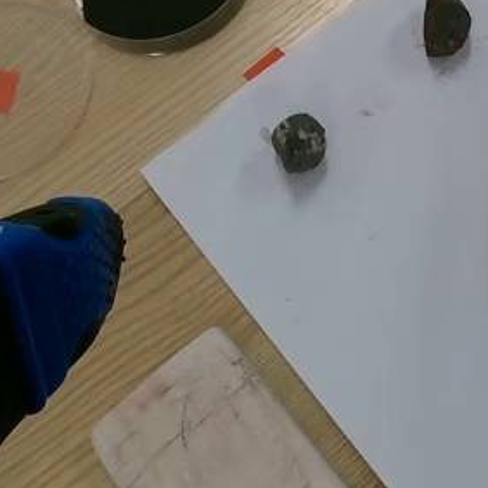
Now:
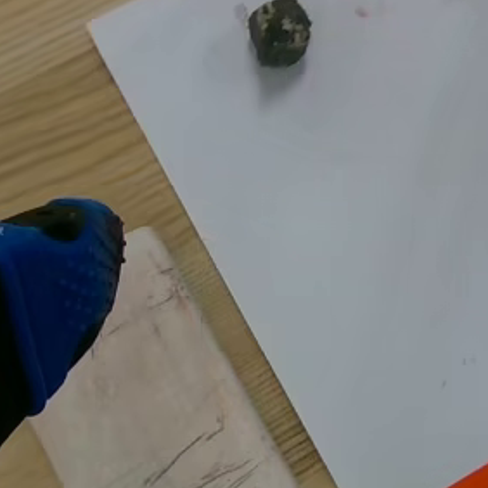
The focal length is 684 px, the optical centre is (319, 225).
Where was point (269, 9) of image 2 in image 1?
[285, 125]
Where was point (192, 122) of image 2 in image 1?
[240, 232]
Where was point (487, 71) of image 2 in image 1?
[485, 138]
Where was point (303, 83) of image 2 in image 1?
[327, 181]
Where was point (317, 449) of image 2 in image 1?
out of view
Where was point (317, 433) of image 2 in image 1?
out of view
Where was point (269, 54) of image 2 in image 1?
[292, 162]
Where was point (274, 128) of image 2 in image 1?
[309, 224]
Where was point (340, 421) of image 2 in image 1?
[416, 474]
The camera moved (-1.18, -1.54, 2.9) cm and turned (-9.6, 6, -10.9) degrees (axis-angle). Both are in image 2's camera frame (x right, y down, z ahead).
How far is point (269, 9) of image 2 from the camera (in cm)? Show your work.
In image 1: (285, 125)
Lens distortion: small
With the camera's turn undone = (285, 125) rotated by (9.6, -6, 10.9) degrees = (242, -9)
Shift in x = 242 - 269 = -27 px
Pixels from centre = 242 - 319 = -77 px
Depth = (focal length * move right - pixels from centre * move ahead) / shift = (684 * (-1.18) - (-77) * 2.9) / (-27) = (-807.12 - (-223.3)) / (-27) = -583.82 / (-27) = 21.6 cm
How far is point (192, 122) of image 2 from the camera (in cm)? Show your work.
In image 1: (240, 232)
Lens distortion: small
With the camera's turn undone = (240, 232) rotated by (9.6, -6, 10.9) degrees = (176, 94)
Shift in y = 94 - 122 = -28 px
Pixels from centre = 94 - 225 = -131 px
Depth = (focal length * move down - pixels from centre * move ahead) / shift = (684 * (-1.54) - (-131) * 2.9) / (-28) = (-1053.36 - (-379.9)) / (-28) = -673.46 / (-28) = 24.1 cm
